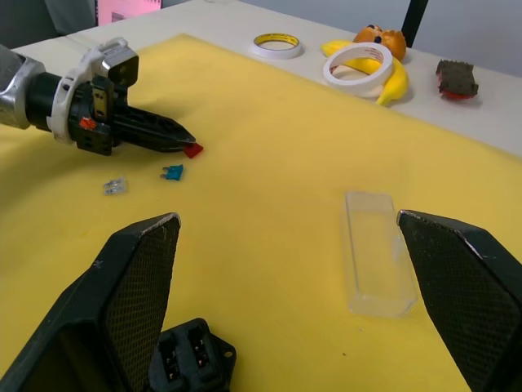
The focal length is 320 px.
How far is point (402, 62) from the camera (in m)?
0.507
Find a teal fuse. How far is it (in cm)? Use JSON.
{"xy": [172, 171], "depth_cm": 28.1}
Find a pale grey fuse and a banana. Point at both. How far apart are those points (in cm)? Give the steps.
Pale grey fuse: pixel (115, 186), depth ≈ 26.8 cm
Banana: pixel (393, 79), depth ≈ 41.6 cm
Gap in the image plane ≈ 33.0 cm
Depth gap = 41.6 − 26.8 = 14.8 cm
Distance = √(gap in the image plane² + depth gap²) = √(33.0² + 14.8²) = 36.2 cm
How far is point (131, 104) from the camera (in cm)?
36.0
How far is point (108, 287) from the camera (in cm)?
6.0
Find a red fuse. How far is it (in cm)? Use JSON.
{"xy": [193, 149], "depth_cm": 30.7}
